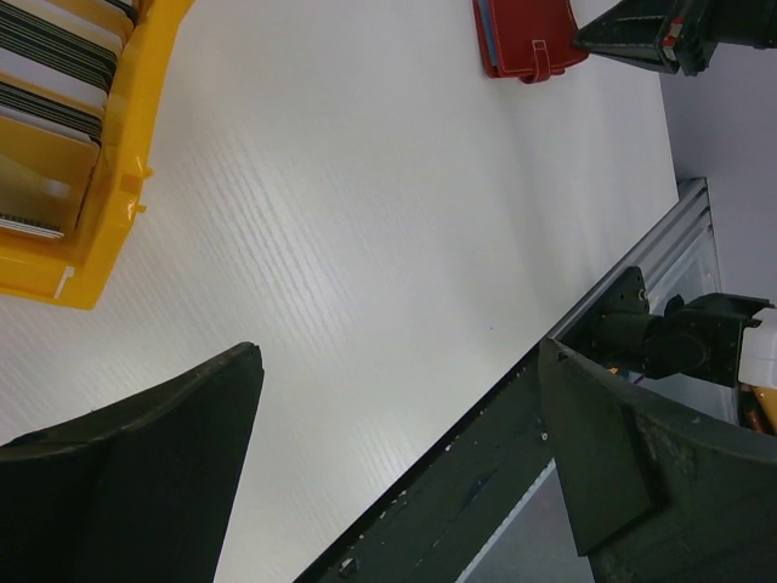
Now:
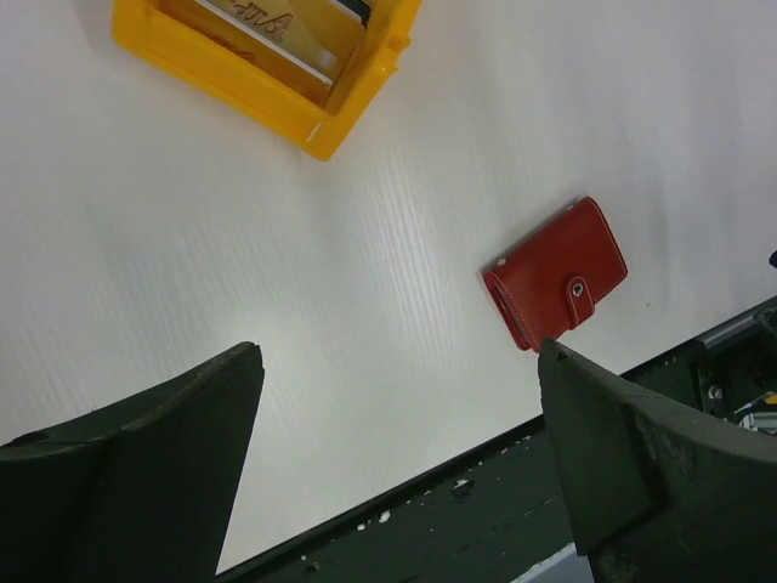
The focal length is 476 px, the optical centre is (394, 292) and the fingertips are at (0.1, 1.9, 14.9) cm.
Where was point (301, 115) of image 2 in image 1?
[37, 273]
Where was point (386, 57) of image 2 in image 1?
[124, 200]
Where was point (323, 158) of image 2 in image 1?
[87, 306]
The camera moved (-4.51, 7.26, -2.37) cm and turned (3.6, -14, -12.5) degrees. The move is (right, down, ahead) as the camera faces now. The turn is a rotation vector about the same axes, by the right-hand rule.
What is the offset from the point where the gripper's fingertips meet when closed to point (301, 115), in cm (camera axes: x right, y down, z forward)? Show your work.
Same point in image 1: (37, 273)
Lens distortion: small
Without the rotation = (37, 273) rotated by (-3.6, 14, 12.5) degrees = (201, 248)
Parallax in y = 248 - 115 = 133 px
Pixels from centre = 248 - 292 = -44 px
Depth = (focal length * move down - pixels from centre * move ahead) / parallax = (476 * 7.26 - (-44) * (-2.37)) / 133 = (3455.76 - 104.28) / 133 = 3351.48 / 133 = 25.2 cm
Right of the camera = (x - centre x) * depth / focal length = (301 - 394) * 25.2 / 476 = -4.9 cm
Down from the camera = (y - centre y) * depth / focal length = (115 - 292) * 25.2 / 476 = -9.4 cm
From the fingertips = (right, down, depth) - fingertips = (-4.9, -9.4, 25.2) - (0.1, 1.9, 14.9) = (-5.0, -11.3, 10.3) cm
Would the fingertips close on that exact spot? no
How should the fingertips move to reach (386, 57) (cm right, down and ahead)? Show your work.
Same point in image 1: (124, 200)
Lens distortion: small
Without the rotation = (124, 200) rotated by (-3.6, 14, 12.5) degrees = (283, 199)
Parallax in y = 199 - 57 = 142 px
Pixels from centre = 199 - 292 = -93 px
Depth = (focal length * move down - pixels from centre * move ahead) / parallax = (476 * 7.26 - (-93) * (-2.37)) / 142 = (3455.76 - 220.41) / 142 = 3235.35 / 142 = 22.8 cm
Right of the camera = (x - centre x) * depth / focal length = (386 - 394) * 22.8 / 476 = -0.4 cm
Down from the camera = (y - centre y) * depth / focal length = (57 - 292) * 22.8 / 476 = -11.3 cm
From the fingertips = (right, down, depth) - fingertips = (-0.4, -11.3, 22.8) - (0.1, 1.9, 14.9) = (-0.5, -13.2, 7.9) cm
Would the fingertips close on that exact spot? no
